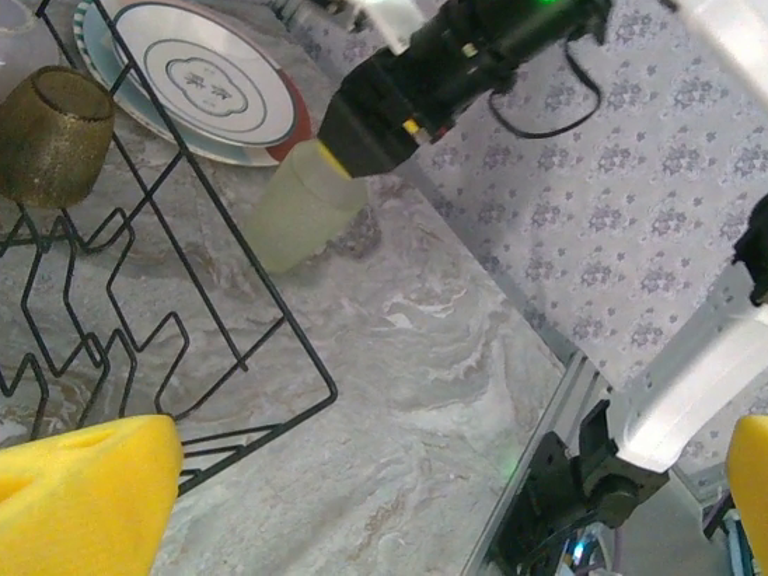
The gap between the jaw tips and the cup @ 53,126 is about 37.4 centimeters.
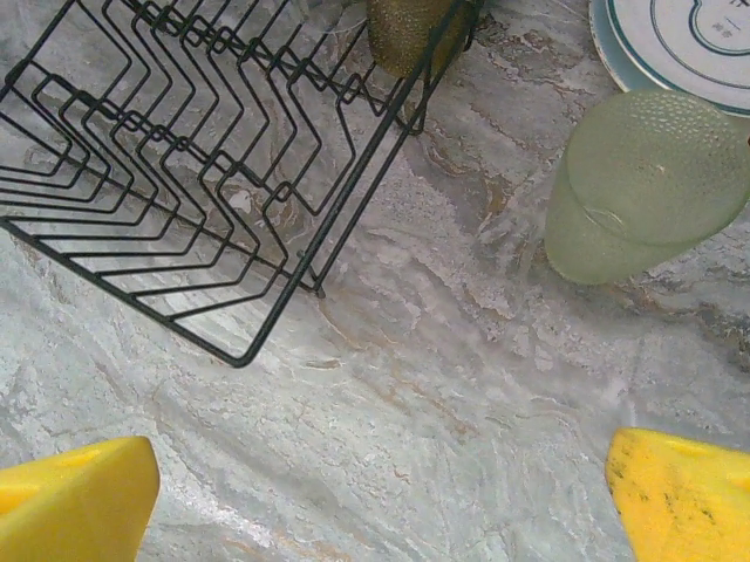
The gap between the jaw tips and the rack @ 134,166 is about 39.1 centimeters.
